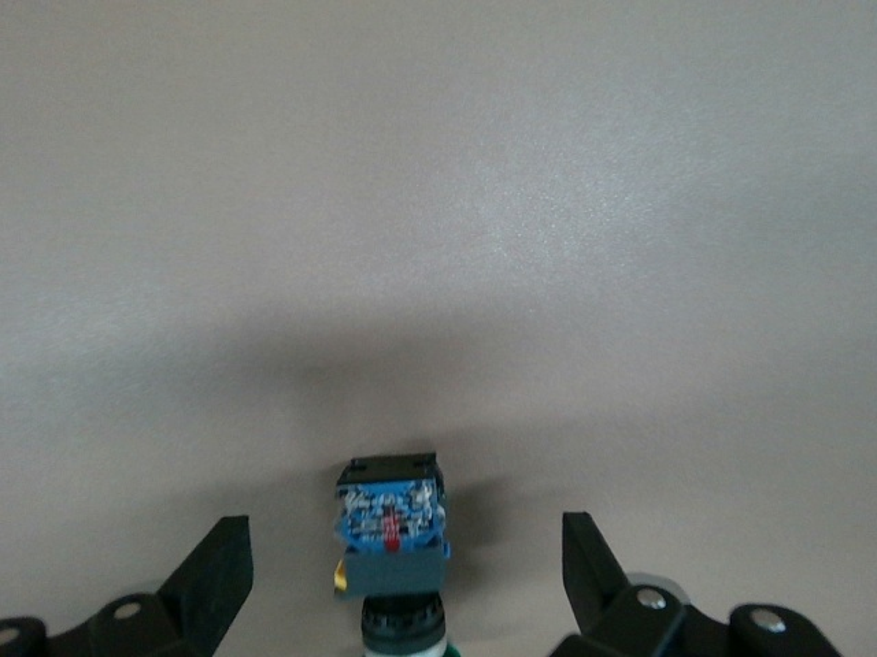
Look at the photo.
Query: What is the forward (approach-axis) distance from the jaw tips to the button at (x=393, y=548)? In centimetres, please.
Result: 0.6
